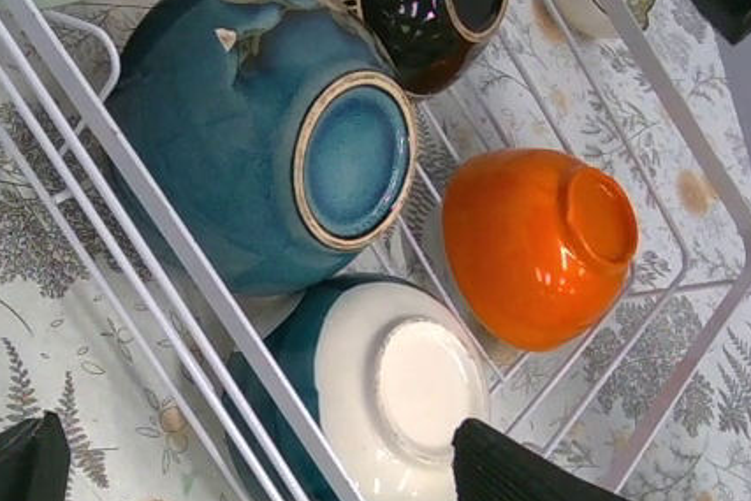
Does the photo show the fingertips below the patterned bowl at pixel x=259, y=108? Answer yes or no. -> Yes.
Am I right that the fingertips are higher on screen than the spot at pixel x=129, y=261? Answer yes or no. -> No.
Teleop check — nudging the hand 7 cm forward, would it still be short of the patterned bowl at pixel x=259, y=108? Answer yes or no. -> Yes.
